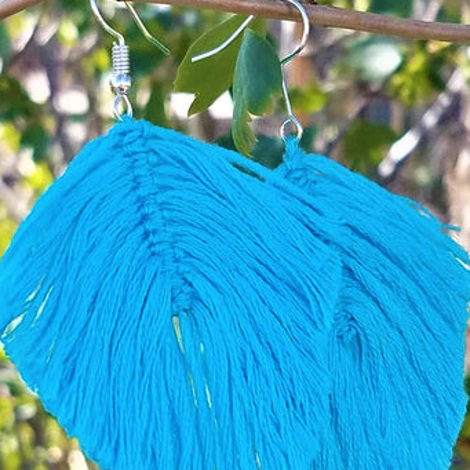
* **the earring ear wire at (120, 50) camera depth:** 0.209 metres
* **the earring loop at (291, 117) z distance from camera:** 0.215 metres
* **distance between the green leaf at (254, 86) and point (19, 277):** 0.047 metres
